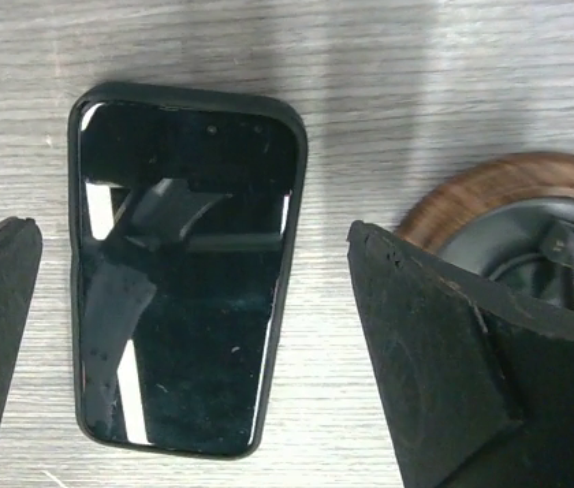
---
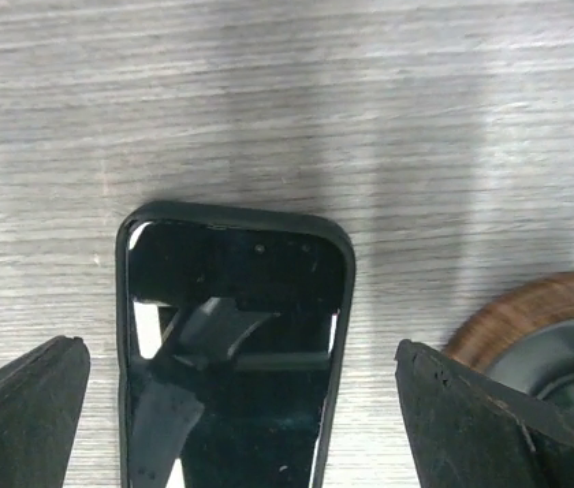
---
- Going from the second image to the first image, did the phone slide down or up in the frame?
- Up
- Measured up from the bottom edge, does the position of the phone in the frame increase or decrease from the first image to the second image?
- Decrease
